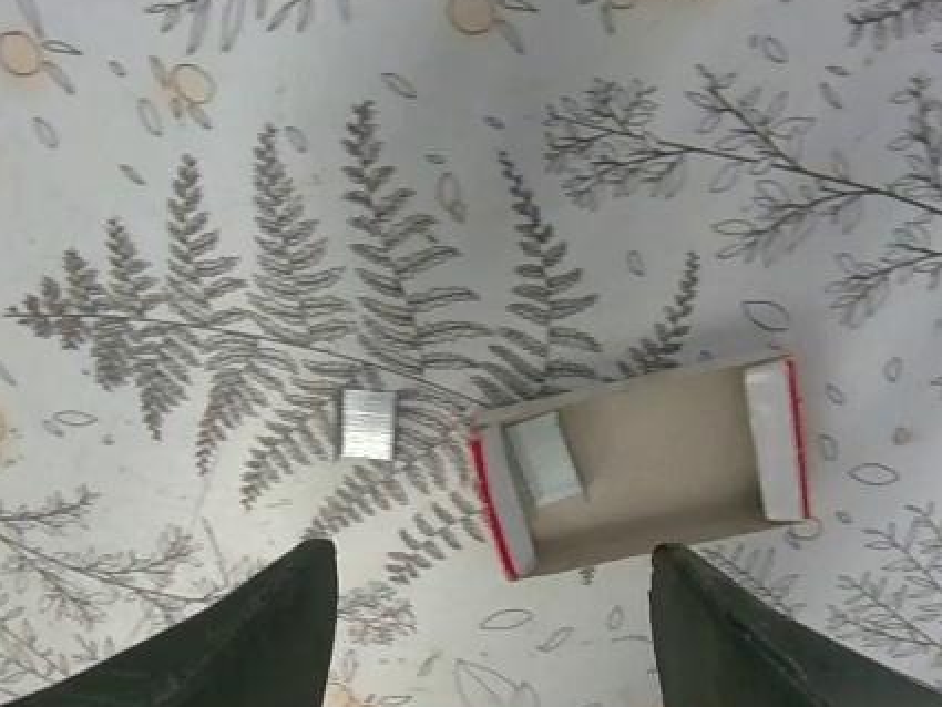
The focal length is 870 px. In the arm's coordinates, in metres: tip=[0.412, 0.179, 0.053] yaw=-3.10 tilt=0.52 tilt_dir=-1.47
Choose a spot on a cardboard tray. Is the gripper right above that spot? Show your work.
Cardboard tray: at (688, 455)
Where the gripper would land: (499, 476)
Offset right in the picture ≈ 0.041 m
Offset up in the picture ≈ 0.003 m
Picture right, in the arm's axes = (cos(yaw), sin(yaw)) = (cos(-3.10), sin(-3.10)) = (-0.999, -0.042)
Picture up, in the arm's axes = (-sin(yaw), cos(yaw)) = (0.042, -0.999)
Move = offset right × picture right + offset up × picture up = 0.041 × (-0.999, -0.042) + 0.003 × (0.042, -0.999) = (-0.041, -0.005) m
Target = tip + move = (0.412, 0.179) + (-0.041, -0.005) = (0.371, 0.174) m
Length of the move = √((-0.041)² + (-0.005)²) = 0.041 m
Lined up (within 0.02 m)? 0.041 ≥ 0.02, so no
